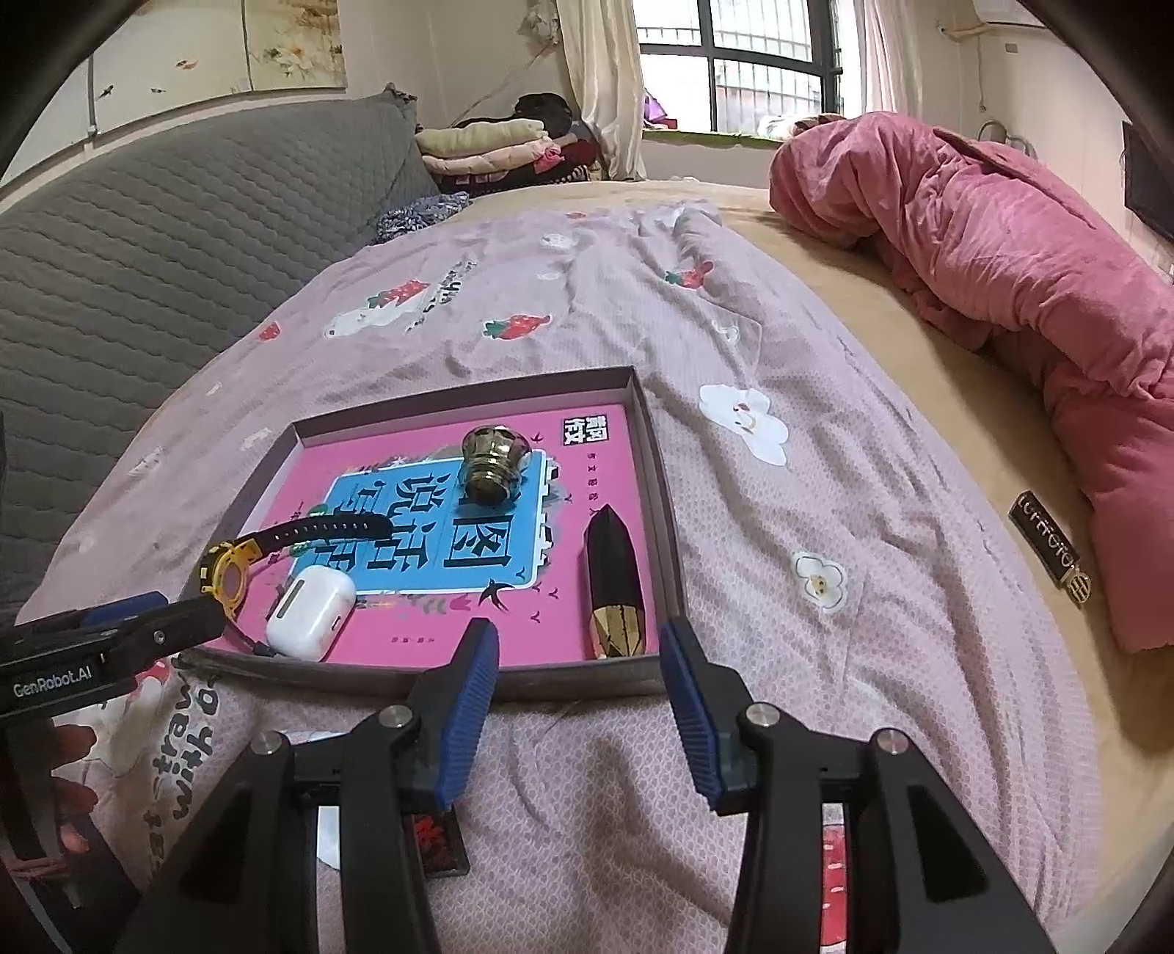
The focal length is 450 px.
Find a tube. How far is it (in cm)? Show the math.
Pixel: (613, 580)
Edge pixels: (587, 583), (639, 579)
Size in the image = sqrt((639 - 587)^2 + (583 - 579)^2) = 52 px
Physical size ≈ 2.3 cm
Depth = focal length * physical size / size in the image = 450 * 2.3 / 52 = 19.9 cm
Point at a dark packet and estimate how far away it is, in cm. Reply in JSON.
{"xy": [437, 845], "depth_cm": 14.1}
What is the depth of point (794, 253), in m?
0.624
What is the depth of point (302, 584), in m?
0.211
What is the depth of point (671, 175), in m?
2.076
